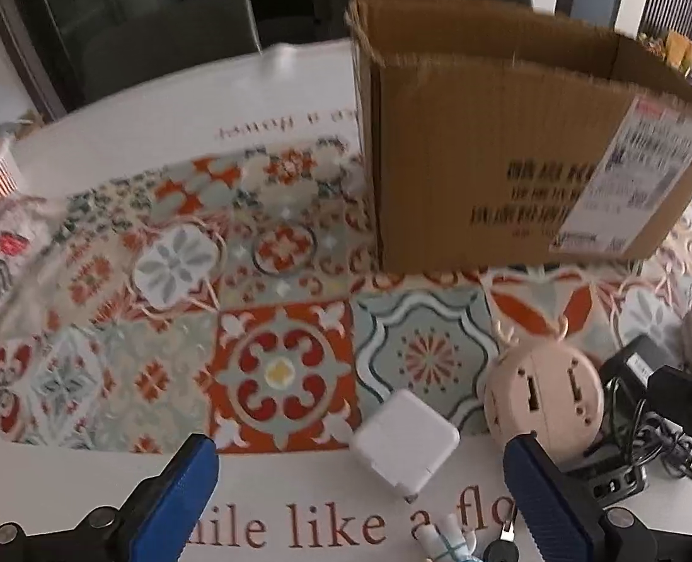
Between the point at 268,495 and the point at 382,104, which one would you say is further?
the point at 268,495

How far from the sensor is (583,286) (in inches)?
9.93

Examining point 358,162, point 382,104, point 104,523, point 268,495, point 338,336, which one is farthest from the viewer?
point 358,162

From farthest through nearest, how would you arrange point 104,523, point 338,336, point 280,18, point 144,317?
1. point 280,18
2. point 144,317
3. point 338,336
4. point 104,523

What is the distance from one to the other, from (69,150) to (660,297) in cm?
74.9

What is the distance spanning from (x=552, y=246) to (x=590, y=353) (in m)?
0.08

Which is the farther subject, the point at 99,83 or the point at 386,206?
the point at 99,83

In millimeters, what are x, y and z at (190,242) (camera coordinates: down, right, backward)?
(-35, -130, -306)

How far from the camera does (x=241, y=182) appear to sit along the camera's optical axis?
0.34m

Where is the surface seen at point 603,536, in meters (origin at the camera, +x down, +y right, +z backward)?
(0.051, 0.054, -0.054)

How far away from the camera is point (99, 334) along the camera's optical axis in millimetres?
263

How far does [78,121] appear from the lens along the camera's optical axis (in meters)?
0.53

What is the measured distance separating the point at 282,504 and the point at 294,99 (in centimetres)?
42.2

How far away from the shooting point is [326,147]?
14.29 inches

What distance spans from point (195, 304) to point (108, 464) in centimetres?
13.1

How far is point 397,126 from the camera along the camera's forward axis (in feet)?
0.54

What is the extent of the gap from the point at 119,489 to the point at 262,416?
0.11 metres

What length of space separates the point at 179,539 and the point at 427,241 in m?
0.20

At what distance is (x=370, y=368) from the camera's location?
0.755ft

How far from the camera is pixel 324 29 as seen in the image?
4.729 ft

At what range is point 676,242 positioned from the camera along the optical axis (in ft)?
0.90

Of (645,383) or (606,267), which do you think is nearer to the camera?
(645,383)

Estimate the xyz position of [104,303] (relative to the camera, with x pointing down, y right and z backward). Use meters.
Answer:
(0.013, -0.201, -0.278)
